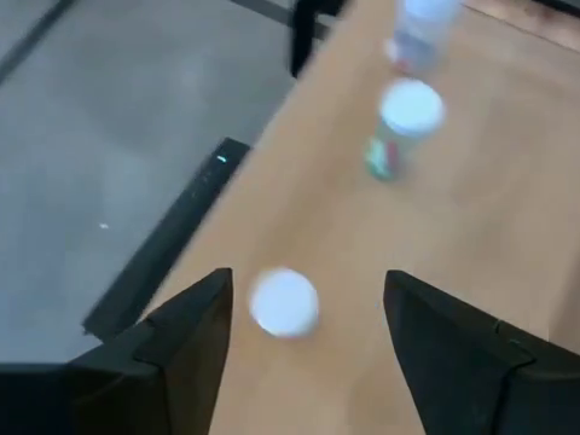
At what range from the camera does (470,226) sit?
0.230m

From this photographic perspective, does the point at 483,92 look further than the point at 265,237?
Yes

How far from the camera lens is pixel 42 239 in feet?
3.918

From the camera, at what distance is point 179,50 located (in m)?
1.388

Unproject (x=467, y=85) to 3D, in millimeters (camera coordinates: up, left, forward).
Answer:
(85, -114, 254)

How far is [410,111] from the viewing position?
0.608 ft

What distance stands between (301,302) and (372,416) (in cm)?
7.1

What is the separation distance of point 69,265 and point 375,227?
1.195m

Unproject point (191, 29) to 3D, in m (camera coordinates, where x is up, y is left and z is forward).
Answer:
(0.682, 0.358, 1.412)

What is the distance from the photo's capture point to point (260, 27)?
141.7cm

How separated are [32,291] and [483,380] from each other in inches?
53.74

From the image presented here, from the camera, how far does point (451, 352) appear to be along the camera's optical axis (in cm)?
7.5

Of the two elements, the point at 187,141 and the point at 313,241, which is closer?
the point at 313,241

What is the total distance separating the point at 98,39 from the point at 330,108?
1490mm

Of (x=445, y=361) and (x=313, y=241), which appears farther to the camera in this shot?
(x=313, y=241)

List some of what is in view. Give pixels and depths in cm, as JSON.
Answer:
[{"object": "white cap", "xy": [284, 301], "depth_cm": 20.0}]

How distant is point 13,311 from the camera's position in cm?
113.2

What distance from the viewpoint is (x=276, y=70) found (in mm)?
1364
